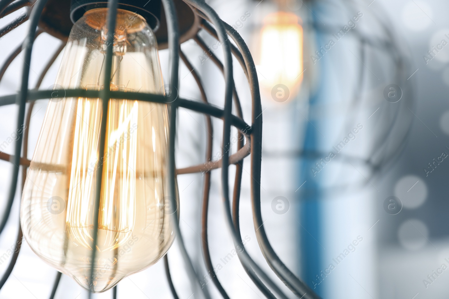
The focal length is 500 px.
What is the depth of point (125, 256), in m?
0.20
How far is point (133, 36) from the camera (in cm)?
21.6
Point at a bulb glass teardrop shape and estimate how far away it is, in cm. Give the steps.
Location: (121, 165)
Edges: (92, 290), (119, 10)
Size in the image = √((119 - 92)² + (290 - 10)²) = 281 px
Actual size ≈ 11.3 cm
Depth = focal length × actual size / size in the image = 500 × 11.3 / 281 = 20.1 cm
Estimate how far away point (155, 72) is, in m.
0.22
